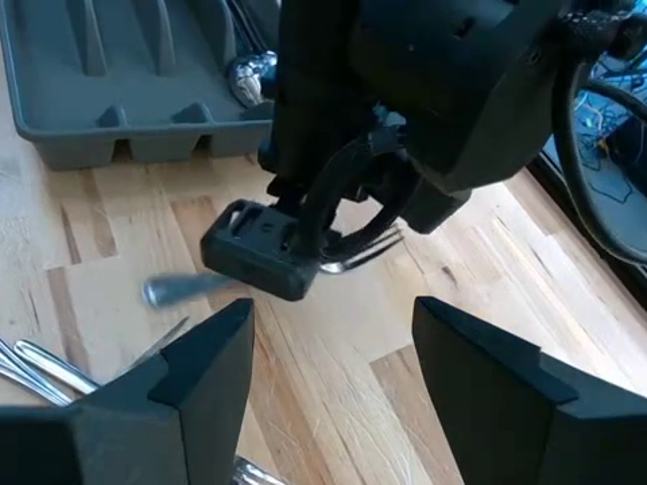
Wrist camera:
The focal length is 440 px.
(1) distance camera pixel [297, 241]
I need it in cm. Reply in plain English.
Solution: I'd estimate 20.7 cm.
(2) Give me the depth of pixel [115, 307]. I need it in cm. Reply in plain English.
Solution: I'd say 25.7 cm.
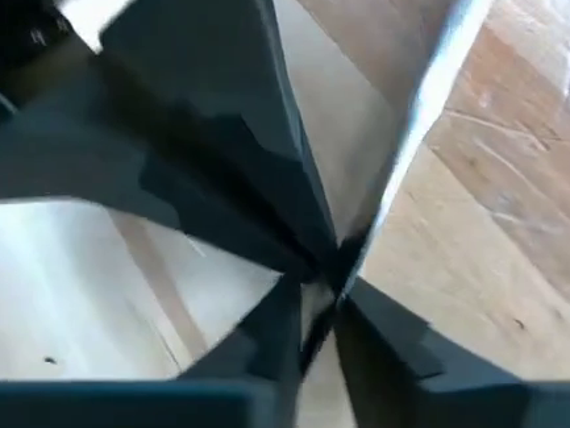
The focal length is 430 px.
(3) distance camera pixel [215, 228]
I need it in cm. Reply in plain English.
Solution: I'd estimate 10.1 cm.
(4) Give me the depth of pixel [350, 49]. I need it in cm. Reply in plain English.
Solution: I'd say 9.7 cm.
